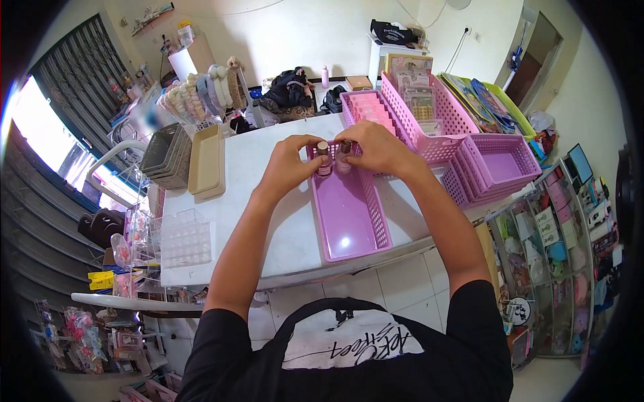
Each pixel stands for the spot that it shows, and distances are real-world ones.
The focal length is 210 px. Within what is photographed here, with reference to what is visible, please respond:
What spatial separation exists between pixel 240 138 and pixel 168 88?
1.220 ft

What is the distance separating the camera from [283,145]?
0.353 meters

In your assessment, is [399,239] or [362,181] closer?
[399,239]

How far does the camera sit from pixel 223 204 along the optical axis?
17.81 inches

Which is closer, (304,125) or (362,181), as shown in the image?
(362,181)

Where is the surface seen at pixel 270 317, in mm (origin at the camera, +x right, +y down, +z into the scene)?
(-330, 859, 1258)

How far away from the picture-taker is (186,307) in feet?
2.077

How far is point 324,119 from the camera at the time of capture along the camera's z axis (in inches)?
21.70

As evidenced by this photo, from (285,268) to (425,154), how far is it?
15.49 inches

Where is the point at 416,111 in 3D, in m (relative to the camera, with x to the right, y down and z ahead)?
(0.250, -0.216, 0.448)

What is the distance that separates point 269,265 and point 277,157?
0.211 meters

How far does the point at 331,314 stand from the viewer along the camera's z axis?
36.6 centimetres

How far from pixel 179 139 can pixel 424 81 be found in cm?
65.3

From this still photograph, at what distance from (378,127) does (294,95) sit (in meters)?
1.979

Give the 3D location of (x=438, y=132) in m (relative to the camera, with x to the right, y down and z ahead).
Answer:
(0.316, -0.166, 0.454)

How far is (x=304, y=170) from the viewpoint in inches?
14.29

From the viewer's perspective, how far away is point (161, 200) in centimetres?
55.5

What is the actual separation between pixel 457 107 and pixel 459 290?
436 mm

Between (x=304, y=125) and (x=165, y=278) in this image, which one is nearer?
(x=165, y=278)

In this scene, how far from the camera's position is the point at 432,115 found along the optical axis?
0.453 metres

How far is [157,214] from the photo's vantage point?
51.4cm
